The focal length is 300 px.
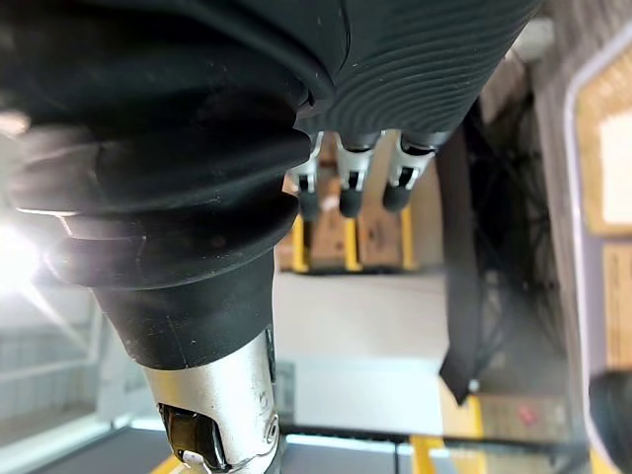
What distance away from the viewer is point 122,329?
68 millimetres

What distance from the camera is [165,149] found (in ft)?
0.157

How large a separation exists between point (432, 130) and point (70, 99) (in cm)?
9.3

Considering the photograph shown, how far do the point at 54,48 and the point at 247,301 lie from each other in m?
0.056

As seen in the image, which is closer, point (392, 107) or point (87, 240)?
point (87, 240)

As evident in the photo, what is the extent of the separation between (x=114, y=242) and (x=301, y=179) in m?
0.096

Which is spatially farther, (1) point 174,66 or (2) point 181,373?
(2) point 181,373

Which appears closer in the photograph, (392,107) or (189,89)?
(189,89)

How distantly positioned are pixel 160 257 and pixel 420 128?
0.272ft

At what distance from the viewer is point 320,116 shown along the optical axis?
3.26 inches

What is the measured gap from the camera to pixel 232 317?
7.2 cm

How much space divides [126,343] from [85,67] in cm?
5.7

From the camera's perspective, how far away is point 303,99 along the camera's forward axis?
61mm

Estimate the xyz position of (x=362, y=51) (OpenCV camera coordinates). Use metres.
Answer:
(0.011, -0.039, 0.059)

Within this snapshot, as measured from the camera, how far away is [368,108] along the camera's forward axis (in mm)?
79

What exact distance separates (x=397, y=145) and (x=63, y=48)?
0.114 meters

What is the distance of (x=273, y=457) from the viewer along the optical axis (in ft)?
0.314

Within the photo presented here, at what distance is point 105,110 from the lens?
0.144 feet

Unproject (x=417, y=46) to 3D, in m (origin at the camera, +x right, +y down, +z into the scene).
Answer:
(0.021, -0.040, 0.059)

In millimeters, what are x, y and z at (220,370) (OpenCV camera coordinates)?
(-22, 31, 75)

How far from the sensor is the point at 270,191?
0.066 m
